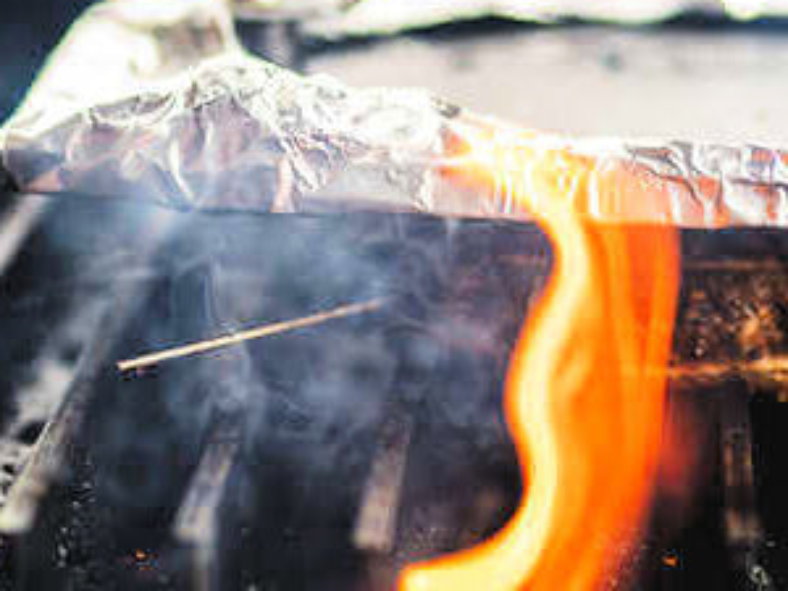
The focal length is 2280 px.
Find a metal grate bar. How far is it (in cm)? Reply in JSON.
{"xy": [69, 408], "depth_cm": 36.5}
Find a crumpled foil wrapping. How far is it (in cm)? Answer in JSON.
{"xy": [405, 148], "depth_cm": 34.1}
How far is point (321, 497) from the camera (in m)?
0.36
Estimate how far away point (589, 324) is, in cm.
35.4
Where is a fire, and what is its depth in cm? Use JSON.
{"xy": [560, 489], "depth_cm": 35.7}
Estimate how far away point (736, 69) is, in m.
0.41
